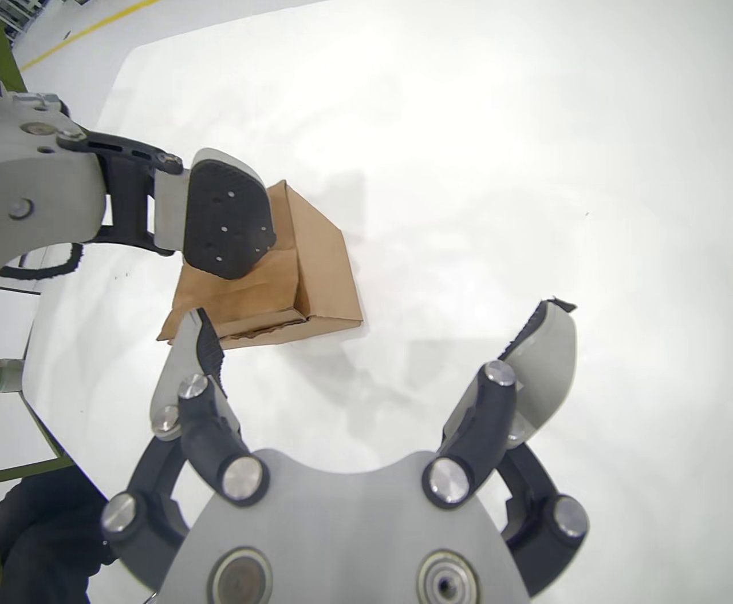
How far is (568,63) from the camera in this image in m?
0.182

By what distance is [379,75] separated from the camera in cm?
23.8

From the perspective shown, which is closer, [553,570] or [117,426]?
[553,570]

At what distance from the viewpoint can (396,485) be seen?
61 mm

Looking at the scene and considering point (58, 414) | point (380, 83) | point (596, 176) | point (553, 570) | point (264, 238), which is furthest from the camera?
point (58, 414)

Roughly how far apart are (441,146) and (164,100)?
37.8 centimetres

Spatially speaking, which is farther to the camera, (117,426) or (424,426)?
(117,426)

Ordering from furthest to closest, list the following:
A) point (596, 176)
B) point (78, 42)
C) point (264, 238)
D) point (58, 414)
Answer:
point (78, 42), point (58, 414), point (596, 176), point (264, 238)

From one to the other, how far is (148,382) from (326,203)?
0.865 feet

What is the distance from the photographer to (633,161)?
16.3 centimetres

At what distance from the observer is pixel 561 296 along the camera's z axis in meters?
0.171

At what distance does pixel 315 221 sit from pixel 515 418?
0.155m

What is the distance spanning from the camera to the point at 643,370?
150 millimetres

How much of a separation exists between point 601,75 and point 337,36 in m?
0.232

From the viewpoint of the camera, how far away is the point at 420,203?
0.213m

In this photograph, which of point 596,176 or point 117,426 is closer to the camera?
point 596,176

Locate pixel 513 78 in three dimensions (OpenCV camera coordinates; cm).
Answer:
(12.1, -16.5, 19.5)

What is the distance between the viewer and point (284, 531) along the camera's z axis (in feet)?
0.177

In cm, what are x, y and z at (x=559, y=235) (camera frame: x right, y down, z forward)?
(13.6, -4.0, 17.5)

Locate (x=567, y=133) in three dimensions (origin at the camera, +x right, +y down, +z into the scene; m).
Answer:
(0.148, -0.113, 0.179)

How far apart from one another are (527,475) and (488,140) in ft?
0.696

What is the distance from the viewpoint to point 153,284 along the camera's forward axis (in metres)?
0.308

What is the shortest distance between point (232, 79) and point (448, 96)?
0.251m
